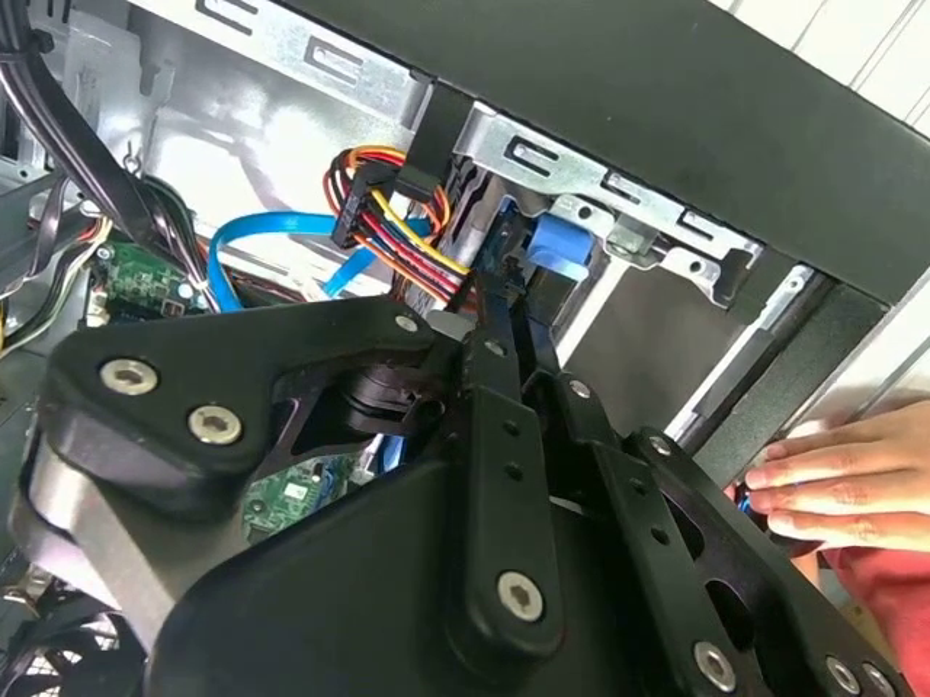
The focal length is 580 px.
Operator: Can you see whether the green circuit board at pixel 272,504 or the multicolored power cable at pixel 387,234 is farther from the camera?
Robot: That's the green circuit board.
